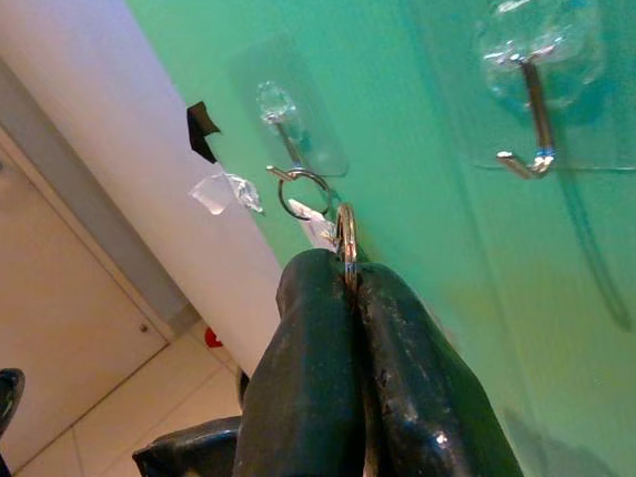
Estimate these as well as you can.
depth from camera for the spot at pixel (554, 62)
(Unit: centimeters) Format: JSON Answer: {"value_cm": 9.5}
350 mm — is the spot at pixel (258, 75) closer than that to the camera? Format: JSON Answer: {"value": true}
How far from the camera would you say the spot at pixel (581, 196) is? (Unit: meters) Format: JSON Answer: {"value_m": 0.109}
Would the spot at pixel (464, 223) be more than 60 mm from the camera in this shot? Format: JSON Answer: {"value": true}
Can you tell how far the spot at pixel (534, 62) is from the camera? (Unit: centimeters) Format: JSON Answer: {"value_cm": 9.7}
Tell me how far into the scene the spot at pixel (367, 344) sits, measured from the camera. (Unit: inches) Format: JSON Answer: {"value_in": 2.7}
